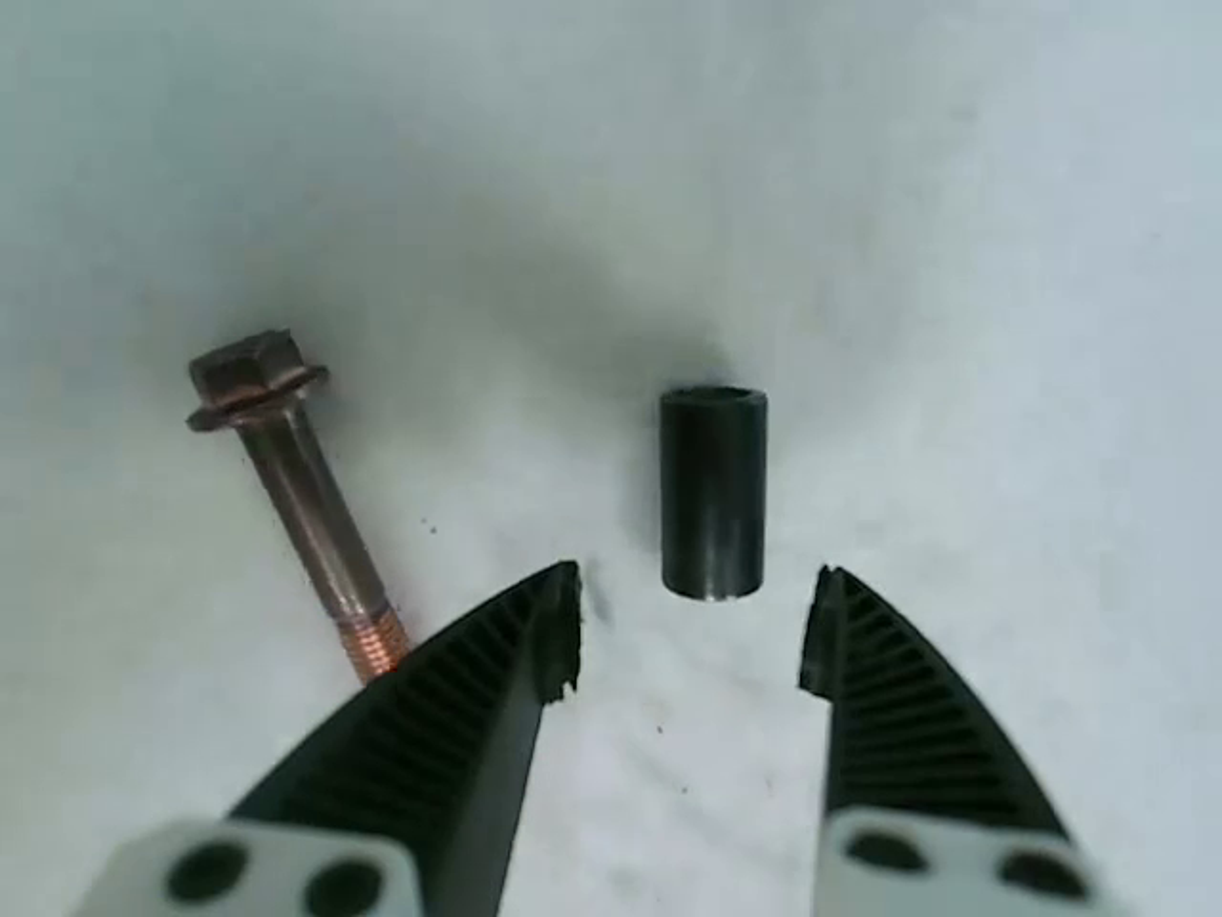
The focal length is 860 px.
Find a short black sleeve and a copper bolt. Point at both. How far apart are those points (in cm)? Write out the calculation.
Short black sleeve: at (711, 490), depth ≈ 13.5 cm
Copper bolt: at (298, 501), depth ≈ 12.7 cm
Offset in the image plane ≈ 6.2 cm
Depth offset = 13.5 - 12.7 = 0.8 cm
Distance = √(offset in the image plane² + depth offset²) = √(6.2² + 0.8²) = 6.3 cm
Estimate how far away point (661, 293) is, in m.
0.143
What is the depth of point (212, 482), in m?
0.133
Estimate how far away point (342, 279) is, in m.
0.131
